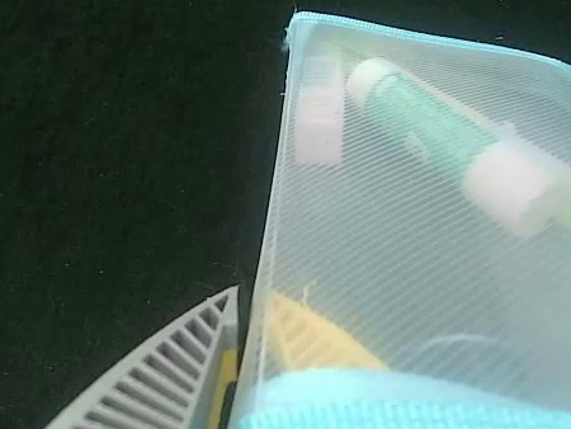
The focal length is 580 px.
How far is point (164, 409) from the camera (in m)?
0.095
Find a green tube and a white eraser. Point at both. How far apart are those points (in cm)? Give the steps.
Green tube: at (420, 118), depth: about 27.3 cm
White eraser: at (322, 118), depth: about 26.6 cm
Gap across the image: about 4.6 cm
Depth gap = 27.3 - 26.6 = 0.7 cm
Distance = sqrt(gap across the image^2 + depth gap^2) = sqrt(4.6^2 + 0.7^2) = 4.7 cm
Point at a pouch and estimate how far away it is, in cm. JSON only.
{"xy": [458, 258], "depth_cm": 24.1}
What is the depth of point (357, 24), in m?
0.314
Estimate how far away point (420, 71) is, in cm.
29.3
